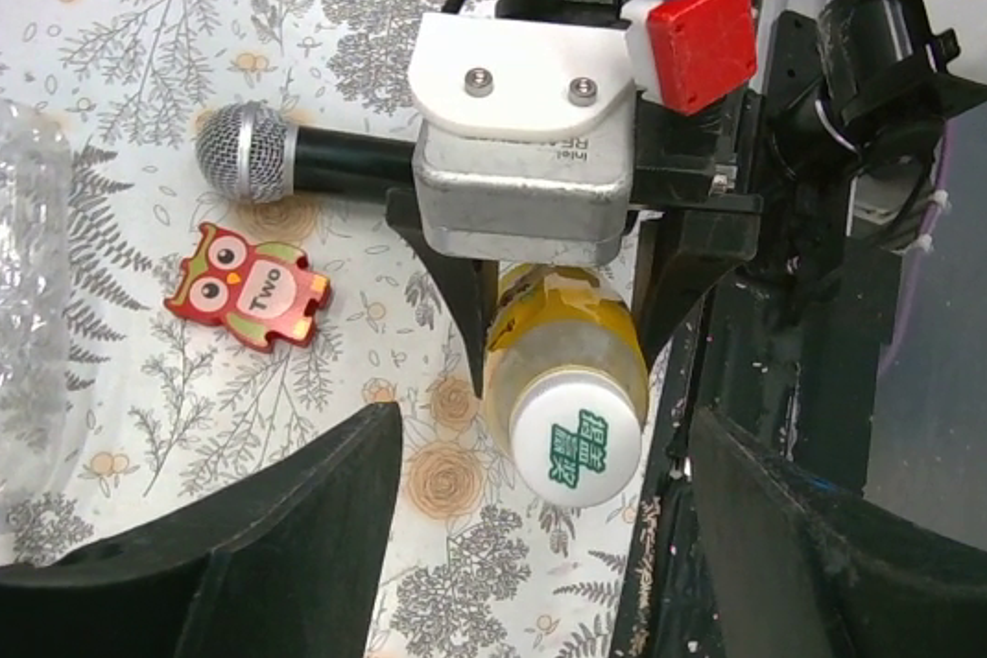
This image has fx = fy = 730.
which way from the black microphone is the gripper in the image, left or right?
right
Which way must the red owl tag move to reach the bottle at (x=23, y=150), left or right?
left
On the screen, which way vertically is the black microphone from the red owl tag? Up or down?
up
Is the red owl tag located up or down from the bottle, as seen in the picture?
down
